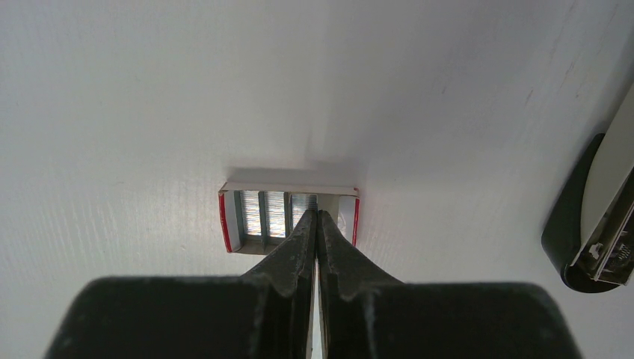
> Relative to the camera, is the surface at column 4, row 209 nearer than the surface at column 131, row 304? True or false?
False.
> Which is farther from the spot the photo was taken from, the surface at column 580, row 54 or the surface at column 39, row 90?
The surface at column 39, row 90.
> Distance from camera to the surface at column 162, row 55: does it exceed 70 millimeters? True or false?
True.
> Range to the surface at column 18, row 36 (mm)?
143 millimeters.
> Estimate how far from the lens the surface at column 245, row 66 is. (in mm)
139 millimeters.
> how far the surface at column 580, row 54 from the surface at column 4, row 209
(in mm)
299 millimeters.
